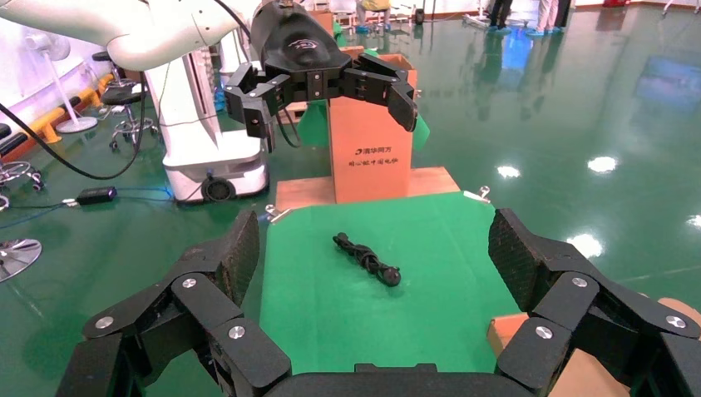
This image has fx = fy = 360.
- please estimate depth for the spot at [32, 103]
[A] 144 centimetres
[B] 76 centimetres
[C] 40 centimetres
[D] 273 centimetres
- [D] 273 centimetres
- Please tell me the depth of the spot at [160, 243] as seen from the camera.
[A] 73 centimetres
[B] 228 centimetres
[C] 156 centimetres
[D] 107 centimetres
- [C] 156 centimetres
- Work out how far the spot at [378, 185] is from the camera's viewpoint.
[A] 156 centimetres
[B] 96 centimetres
[C] 59 centimetres
- [A] 156 centimetres
- Range to the spot at [378, 194]?
[A] 245 centimetres
[B] 586 centimetres
[C] 379 centimetres
[D] 159 centimetres
- [D] 159 centimetres
